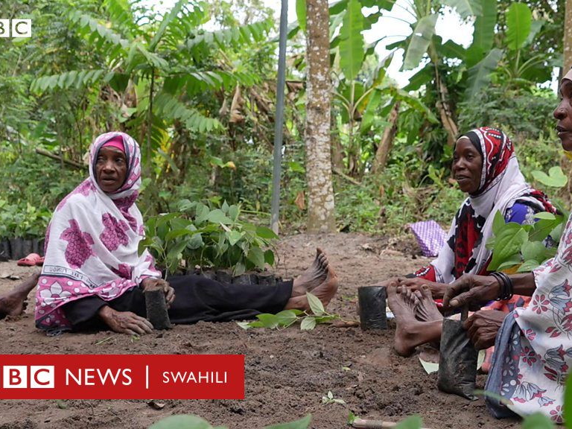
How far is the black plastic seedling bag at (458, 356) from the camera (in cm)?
253.1
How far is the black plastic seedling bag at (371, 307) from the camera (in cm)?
358.8
